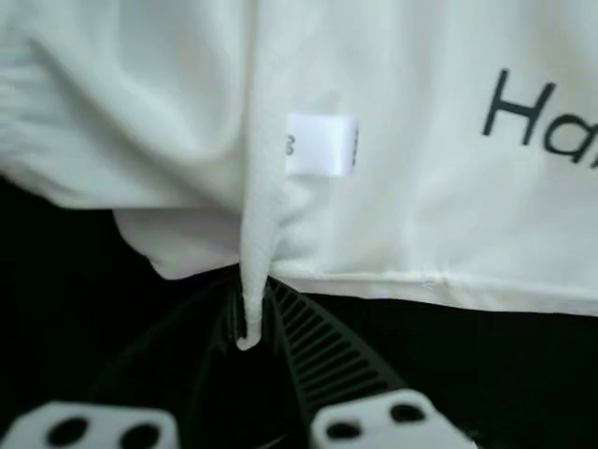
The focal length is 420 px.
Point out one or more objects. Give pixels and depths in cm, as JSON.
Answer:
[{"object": "little sewn-in tag", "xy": [320, 145], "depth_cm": 15.2}]

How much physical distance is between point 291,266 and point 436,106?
0.262 ft

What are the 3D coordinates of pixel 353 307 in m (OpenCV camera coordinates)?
(0.024, 0.036, 0.181)

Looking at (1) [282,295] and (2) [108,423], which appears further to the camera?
(1) [282,295]

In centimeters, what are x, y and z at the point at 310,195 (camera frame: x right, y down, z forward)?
(0.5, -1.0, 15.7)

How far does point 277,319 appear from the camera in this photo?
5.05 inches

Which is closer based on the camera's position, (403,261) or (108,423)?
(108,423)

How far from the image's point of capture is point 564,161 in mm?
164

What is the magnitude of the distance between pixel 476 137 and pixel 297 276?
0.086m

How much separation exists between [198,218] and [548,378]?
0.152 meters

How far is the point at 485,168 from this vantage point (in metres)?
0.163

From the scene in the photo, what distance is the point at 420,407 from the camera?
0.092 meters

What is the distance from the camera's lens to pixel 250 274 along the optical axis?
0.147 metres

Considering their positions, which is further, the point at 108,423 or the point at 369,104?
the point at 369,104

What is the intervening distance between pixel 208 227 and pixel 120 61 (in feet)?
0.207

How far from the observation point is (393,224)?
164 mm

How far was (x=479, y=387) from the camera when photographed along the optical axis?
189 mm

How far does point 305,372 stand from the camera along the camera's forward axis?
0.106 meters
